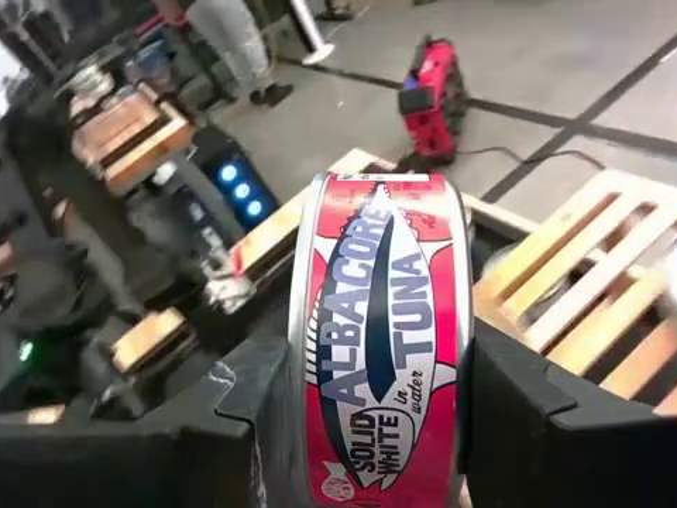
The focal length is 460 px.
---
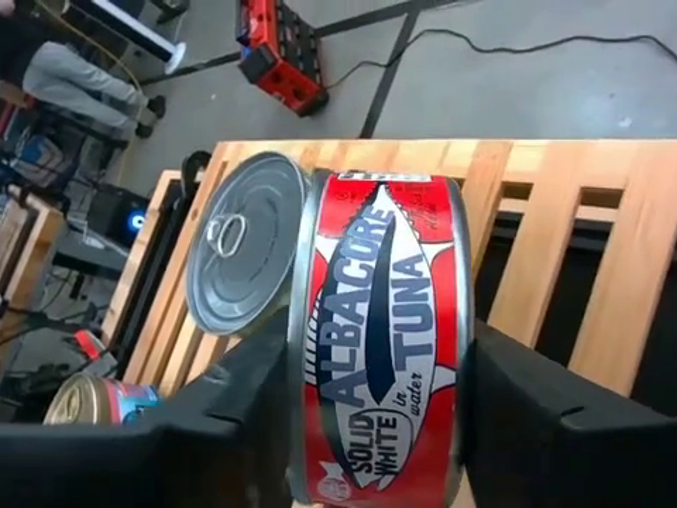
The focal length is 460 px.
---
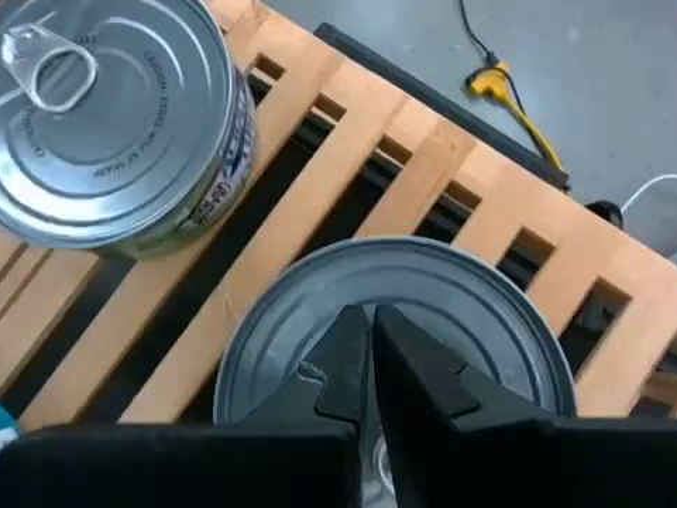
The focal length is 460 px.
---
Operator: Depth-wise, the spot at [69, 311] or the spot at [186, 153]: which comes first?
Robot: The spot at [186, 153]
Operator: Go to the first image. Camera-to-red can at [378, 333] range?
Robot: 3 in
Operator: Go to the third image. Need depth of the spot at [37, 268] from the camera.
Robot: 6 in
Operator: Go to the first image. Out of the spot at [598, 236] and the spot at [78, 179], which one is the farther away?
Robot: The spot at [78, 179]
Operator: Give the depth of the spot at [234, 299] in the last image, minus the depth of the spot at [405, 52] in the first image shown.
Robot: -121 in
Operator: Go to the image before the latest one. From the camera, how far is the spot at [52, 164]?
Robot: 148 in
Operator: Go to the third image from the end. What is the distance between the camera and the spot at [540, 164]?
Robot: 74 in
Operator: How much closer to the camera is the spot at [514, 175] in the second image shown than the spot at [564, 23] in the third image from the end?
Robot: 95 in
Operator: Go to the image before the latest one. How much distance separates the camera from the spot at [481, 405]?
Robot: 3 in
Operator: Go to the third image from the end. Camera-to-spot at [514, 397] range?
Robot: 3 in
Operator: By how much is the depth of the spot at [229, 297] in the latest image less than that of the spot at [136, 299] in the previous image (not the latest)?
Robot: 23 in
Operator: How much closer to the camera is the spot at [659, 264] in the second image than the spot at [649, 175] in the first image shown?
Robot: 59 in
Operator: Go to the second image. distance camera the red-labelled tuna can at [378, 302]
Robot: 3 in
